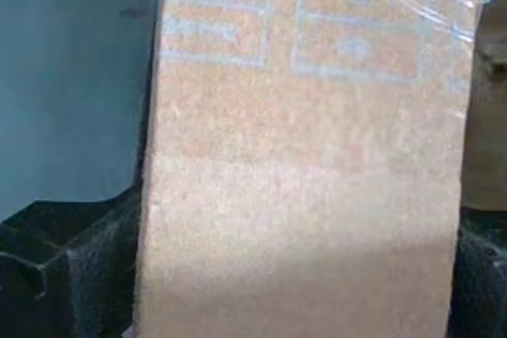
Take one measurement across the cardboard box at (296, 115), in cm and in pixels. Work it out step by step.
True size ~ 5.0 cm
Endpoints: (153, 103), (462, 129)
Size in pixels = sqrt((462 - 153)**2 + (129 - 103)**2) = 310 px
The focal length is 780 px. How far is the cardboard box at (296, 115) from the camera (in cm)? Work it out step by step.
Depth = focal length * true size / size in pixels = 780 * 5.0 / 310 = 12.6 cm
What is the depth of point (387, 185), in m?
0.125
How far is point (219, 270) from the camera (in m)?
0.123
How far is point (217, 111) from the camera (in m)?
0.121
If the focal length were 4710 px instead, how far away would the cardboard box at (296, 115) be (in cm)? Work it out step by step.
Depth = focal length * true size / size in pixels = 4710 * 5.0 / 310 = 76.0 cm
